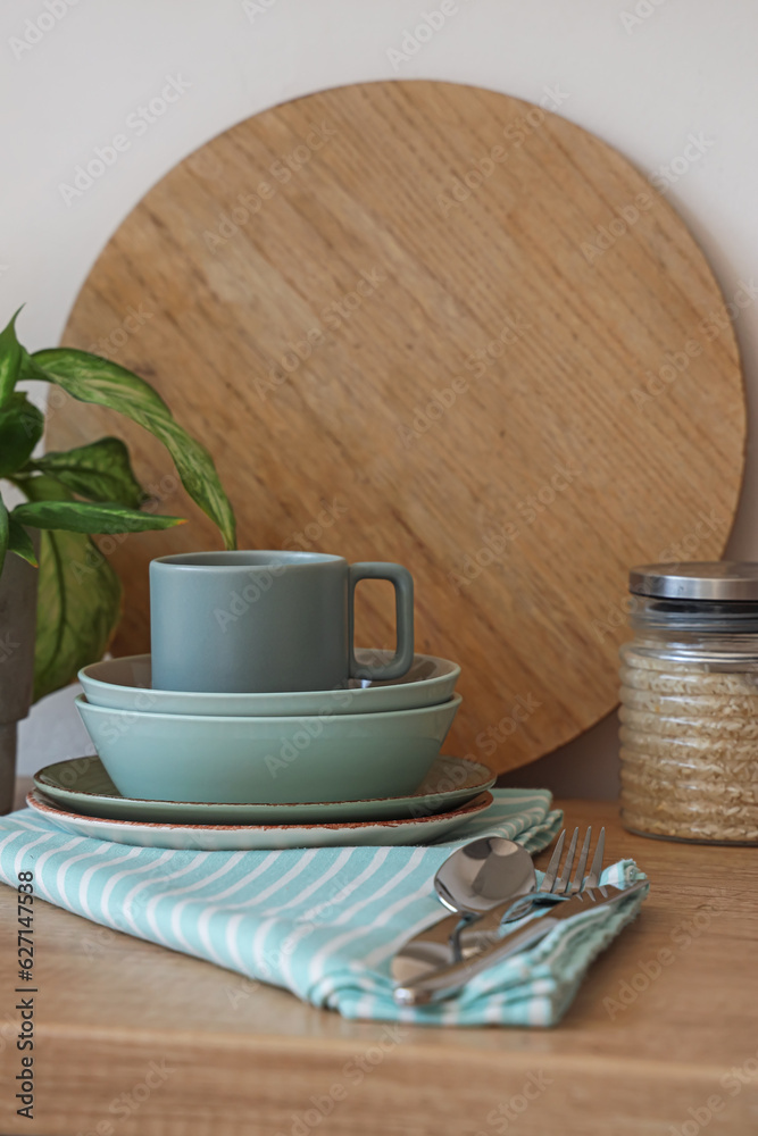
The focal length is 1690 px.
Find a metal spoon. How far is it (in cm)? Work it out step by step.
Pixel: (467, 899)
Edges: (394, 979), (516, 844)
Apparent span = sqrt((516 - 394)**2 + (979 - 844)**2) = 182 px
True span ~ 7.2 cm
Distance = focal length * true span / apparent span = 1690 * 7.2 / 182 = 66.9 cm
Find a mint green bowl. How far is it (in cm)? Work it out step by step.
Pixel: (267, 752)
Edges: (100, 756), (438, 752)
Apparent span = sqrt((438 - 100)**2 + (756 - 752)**2) = 338 px
True span ~ 14.5 cm
Distance = focal length * true span / apparent span = 1690 * 14.5 / 338 = 72.5 cm
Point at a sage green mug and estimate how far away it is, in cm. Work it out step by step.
Pixel: (266, 621)
Edges: (150, 624), (411, 619)
Apparent span = sqrt((411 - 150)**2 + (624 - 619)**2) = 261 px
True span ~ 11.6 cm
Distance = focal length * true span / apparent span = 1690 * 11.6 / 261 = 75.1 cm
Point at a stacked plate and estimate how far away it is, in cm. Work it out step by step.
Pixel: (264, 763)
Edges: (35, 777), (485, 767)
Apparent span = sqrt((485 - 35)**2 + (777 - 767)**2) = 450 px
True span ~ 19.3 cm
Distance = focal length * true span / apparent span = 1690 * 19.3 / 450 = 72.5 cm
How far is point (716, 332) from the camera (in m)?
0.891
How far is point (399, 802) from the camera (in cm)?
72.9
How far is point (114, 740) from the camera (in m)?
0.733
